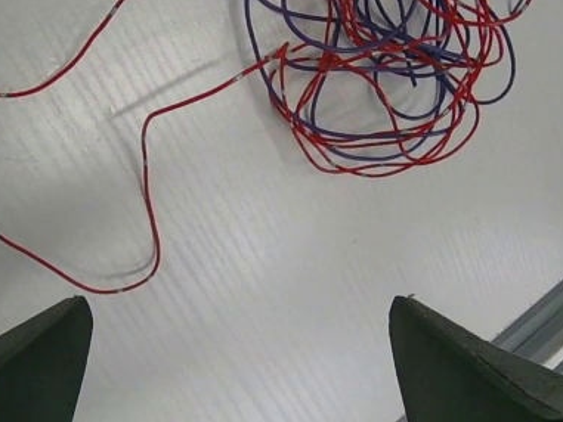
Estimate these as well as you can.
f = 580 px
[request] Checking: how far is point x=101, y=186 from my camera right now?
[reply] 21.5 centimeters.
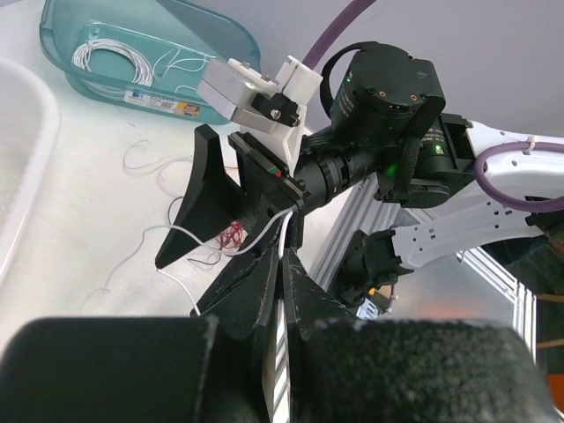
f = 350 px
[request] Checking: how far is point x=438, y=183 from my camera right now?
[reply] 29.7 centimeters.
